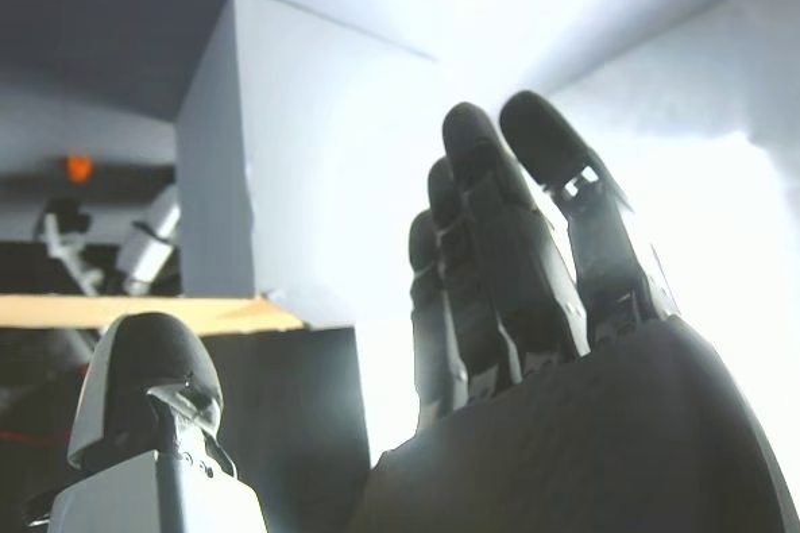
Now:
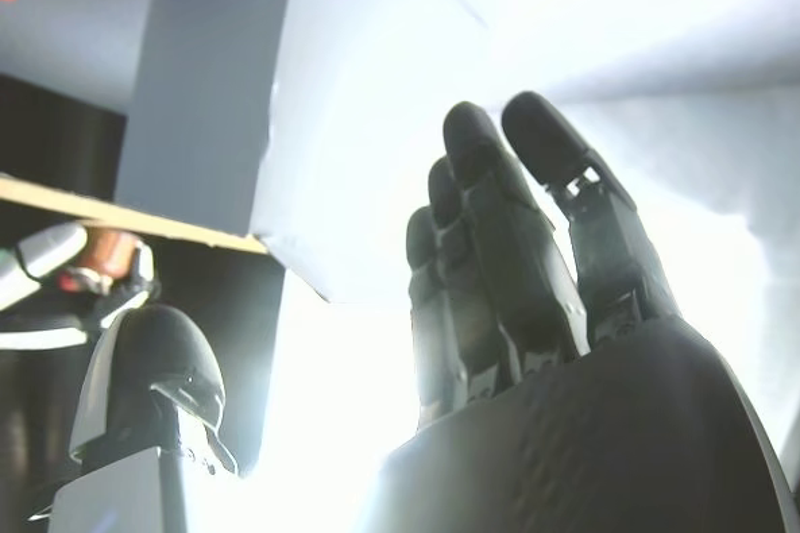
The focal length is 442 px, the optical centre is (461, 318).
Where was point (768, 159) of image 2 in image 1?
[748, 68]
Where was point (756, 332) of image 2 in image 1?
[795, 244]
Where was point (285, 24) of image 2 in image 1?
[243, 120]
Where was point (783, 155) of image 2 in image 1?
[762, 58]
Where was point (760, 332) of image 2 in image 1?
[799, 242]
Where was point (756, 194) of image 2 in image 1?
[747, 106]
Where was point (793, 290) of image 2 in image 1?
out of view
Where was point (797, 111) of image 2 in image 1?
[763, 9]
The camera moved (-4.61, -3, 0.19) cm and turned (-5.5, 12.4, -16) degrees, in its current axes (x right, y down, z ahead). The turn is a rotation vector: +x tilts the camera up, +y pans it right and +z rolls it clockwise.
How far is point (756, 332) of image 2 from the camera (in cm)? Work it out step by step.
Same point in image 1: (795, 244)
Lens distortion: small
With the camera's turn undone = (795, 244) rotated by (5.5, -12.4, 16) degrees = (679, 285)
Disparity in x = 679 - 756 = -77 px
Pixels from centre = 679 - 461 = 218 px
Depth = (focal length · move right - pixels from centre · move ahead) / disparity = (442 · (-4.61) - 218 · 0.19) / (-77) = (-2037.62 - 41.42) / (-77) = -2079.04 / (-77) = 27.0 cm
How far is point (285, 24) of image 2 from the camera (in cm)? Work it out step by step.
Same point in image 1: (243, 120)
Lens distortion: small
With the camera's turn undone = (243, 120) rotated by (5.5, -12.4, 16) degrees = (177, -44)
Disparity in x = 177 - 285 = -108 px
Pixels from centre = 177 - 461 = -284 px
Depth = (focal length · move right - pixels from centre · move ahead) / disparity = (442 · (-4.61) - (-284) · 0.19) / (-108) = (-2037.62 - (-53.96)) / (-108) = -1983.66 / (-108) = 18.4 cm
